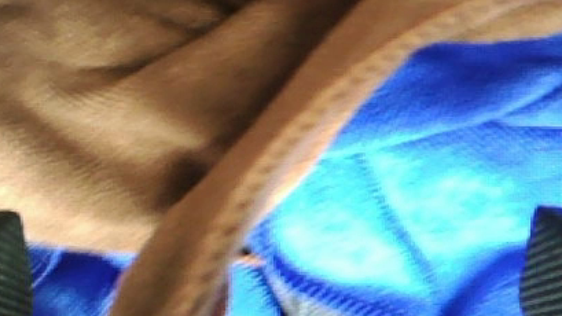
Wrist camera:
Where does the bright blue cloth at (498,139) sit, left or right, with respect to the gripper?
right
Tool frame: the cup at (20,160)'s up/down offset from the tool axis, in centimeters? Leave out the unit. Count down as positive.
no cup in view
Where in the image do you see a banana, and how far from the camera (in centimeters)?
not in frame
